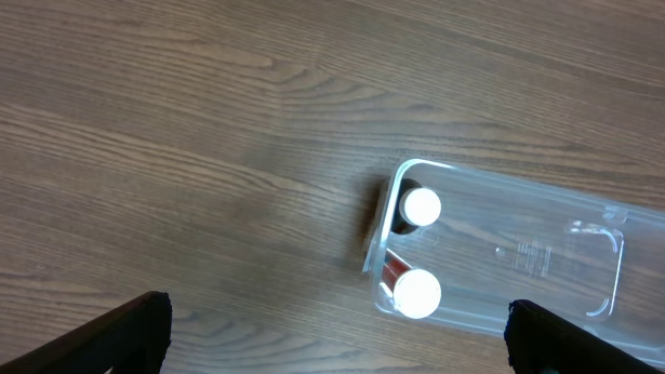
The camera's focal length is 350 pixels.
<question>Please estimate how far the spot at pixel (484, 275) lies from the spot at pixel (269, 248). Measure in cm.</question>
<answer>24.2</answer>
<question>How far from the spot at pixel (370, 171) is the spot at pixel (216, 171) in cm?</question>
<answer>16.6</answer>
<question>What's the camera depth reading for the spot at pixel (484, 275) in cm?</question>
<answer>39.2</answer>
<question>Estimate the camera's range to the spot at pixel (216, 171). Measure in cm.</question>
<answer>37.7</answer>
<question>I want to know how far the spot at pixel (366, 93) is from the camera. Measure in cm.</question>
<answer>39.3</answer>
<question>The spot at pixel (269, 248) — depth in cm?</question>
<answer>37.7</answer>
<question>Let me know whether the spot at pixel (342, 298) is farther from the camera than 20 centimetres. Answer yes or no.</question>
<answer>yes</answer>
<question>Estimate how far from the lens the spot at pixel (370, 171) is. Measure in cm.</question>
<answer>38.9</answer>
